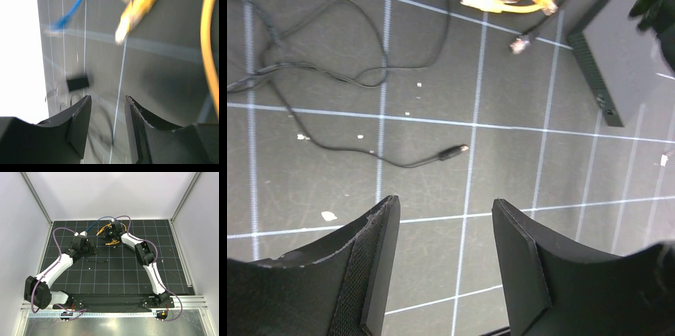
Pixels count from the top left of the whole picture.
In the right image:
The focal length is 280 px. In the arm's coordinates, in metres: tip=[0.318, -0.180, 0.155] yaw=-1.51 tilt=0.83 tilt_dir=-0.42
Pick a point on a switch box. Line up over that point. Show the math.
Switch box: at (630, 63)
Going straight down, the gripper lands at: (382, 167)
Gap right in the picture ≈ 0.333 m
Gap up in the picture ≈ 0.125 m
Picture right, in the arm's axes = (cos(yaw), sin(yaw)) = (cos(-1.51), sin(-1.51)) = (0.061, -0.998)
Picture up, in the arm's axes = (-sin(yaw), cos(yaw)) = (0.998, 0.061)
Move = gap right · picture right + gap up · picture up = 0.333 · (0.061, -0.998) + 0.125 · (0.998, 0.061) = (0.145, -0.325) m
Target = tip + move = (0.318, -0.180) + (0.145, -0.325) = (0.463, -0.505) m
Length of the move = √(0.145² + (-0.325)²) = 0.356 m
Already lined up (within 0.02 m)? 0.356 ≥ 0.02, so no
